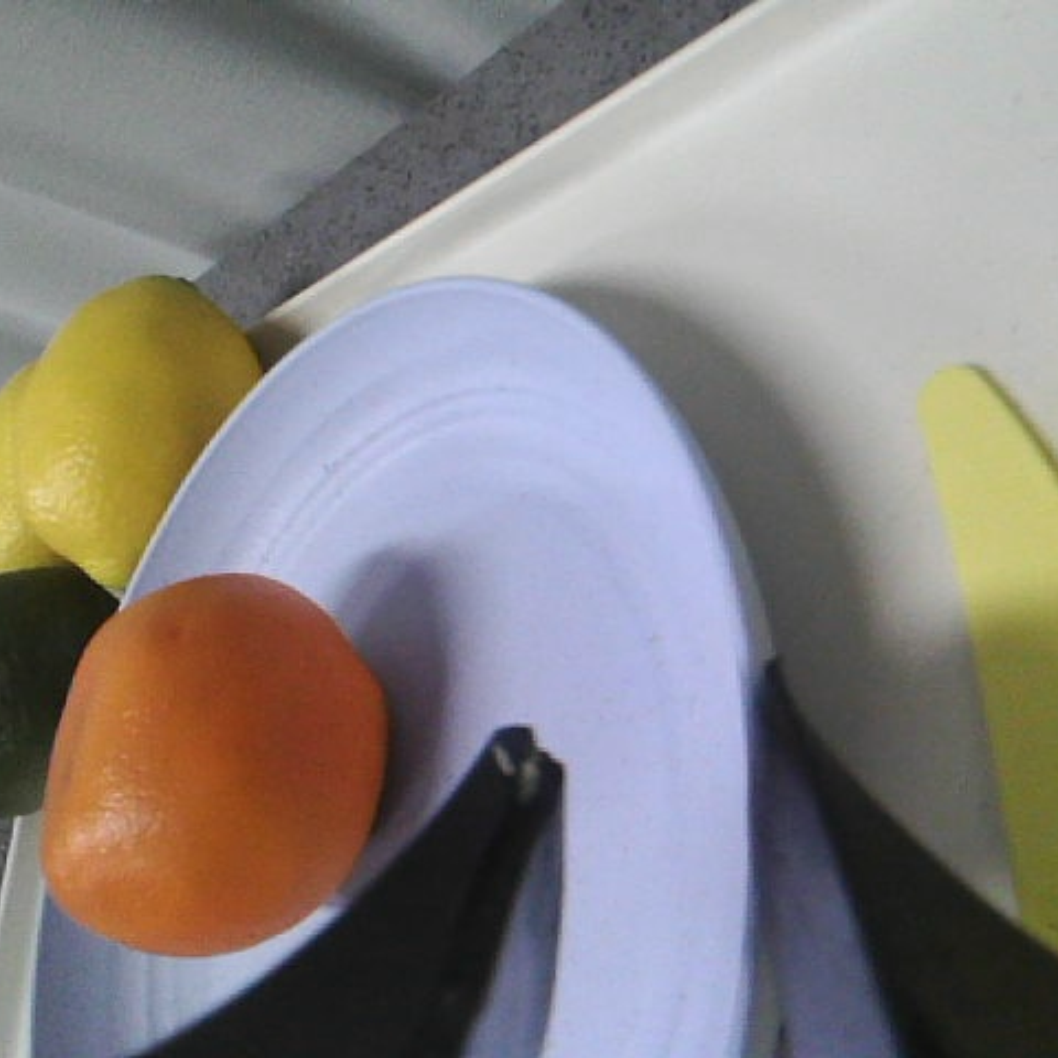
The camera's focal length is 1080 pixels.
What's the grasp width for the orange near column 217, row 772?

2 inches

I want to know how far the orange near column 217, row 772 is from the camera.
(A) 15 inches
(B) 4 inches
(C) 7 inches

(C) 7 inches

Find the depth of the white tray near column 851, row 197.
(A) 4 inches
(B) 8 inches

(B) 8 inches

